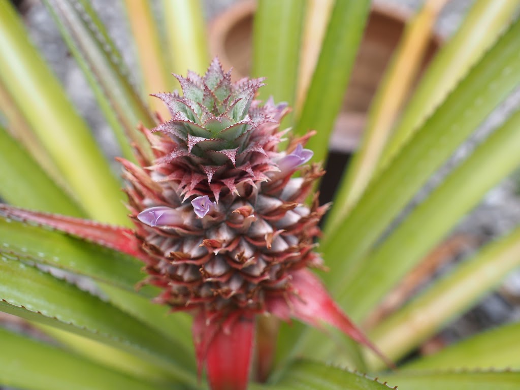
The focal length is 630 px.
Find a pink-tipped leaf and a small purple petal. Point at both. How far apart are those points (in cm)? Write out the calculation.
Pink-tipped leaf: at (317, 308), depth ≈ 25.8 cm
Small purple petal: at (160, 216), depth ≈ 23.3 cm
Offset across the image ≈ 7.2 cm
Depth offset = 25.8 - 23.3 = 2.5 cm
Total distance = √(offset across the image² + depth offset²) = √(7.2² + 2.5²) = 7.6 cm
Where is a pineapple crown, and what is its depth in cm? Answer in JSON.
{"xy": [217, 117], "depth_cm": 22.7}
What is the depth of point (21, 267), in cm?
23.9
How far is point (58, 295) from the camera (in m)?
0.250
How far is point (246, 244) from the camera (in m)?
0.243
